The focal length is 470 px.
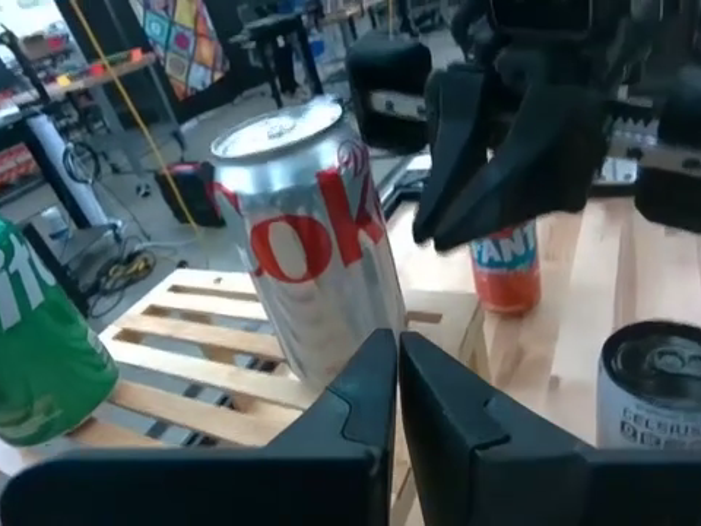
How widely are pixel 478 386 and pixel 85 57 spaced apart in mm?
5212

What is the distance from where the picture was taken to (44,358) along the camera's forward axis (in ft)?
0.759

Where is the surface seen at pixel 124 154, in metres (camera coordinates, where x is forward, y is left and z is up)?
(3.951, 1.886, 0.909)

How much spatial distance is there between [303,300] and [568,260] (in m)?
0.442

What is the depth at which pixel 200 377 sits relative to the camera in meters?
0.265

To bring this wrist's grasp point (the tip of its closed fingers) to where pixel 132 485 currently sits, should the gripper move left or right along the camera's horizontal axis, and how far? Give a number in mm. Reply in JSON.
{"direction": "left", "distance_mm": 27}

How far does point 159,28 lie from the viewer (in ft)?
16.747

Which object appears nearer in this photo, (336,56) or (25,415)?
(25,415)

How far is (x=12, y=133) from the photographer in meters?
2.814

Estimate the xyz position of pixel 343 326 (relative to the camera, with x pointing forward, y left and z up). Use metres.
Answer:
(0.188, 0.003, -0.025)

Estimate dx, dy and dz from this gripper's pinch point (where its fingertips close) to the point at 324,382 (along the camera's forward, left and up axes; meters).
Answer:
(0.100, 0.022, -0.033)

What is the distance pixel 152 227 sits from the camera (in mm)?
3324

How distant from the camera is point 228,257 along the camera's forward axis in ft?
8.737

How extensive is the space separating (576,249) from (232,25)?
5.663 meters

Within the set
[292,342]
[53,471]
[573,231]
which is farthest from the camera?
[573,231]

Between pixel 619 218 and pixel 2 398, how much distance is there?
620mm

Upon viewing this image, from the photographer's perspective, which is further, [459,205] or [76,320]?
[76,320]

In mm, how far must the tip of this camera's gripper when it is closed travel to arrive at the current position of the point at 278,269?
77

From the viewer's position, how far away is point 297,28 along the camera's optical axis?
423.7 cm

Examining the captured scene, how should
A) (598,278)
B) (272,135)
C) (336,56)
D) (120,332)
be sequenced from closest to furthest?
(272,135)
(120,332)
(598,278)
(336,56)

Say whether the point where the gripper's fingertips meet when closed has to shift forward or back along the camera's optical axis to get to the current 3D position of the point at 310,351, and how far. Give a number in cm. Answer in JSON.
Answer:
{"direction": "forward", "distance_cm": 8.7}

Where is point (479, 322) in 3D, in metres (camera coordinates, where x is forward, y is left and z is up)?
(0.262, -0.072, -0.033)

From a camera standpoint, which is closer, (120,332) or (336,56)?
(120,332)

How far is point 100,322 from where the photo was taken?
7.954 feet

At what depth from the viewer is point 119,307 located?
250.5 centimetres

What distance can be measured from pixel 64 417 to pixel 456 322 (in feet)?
0.687

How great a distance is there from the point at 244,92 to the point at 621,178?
5.739m
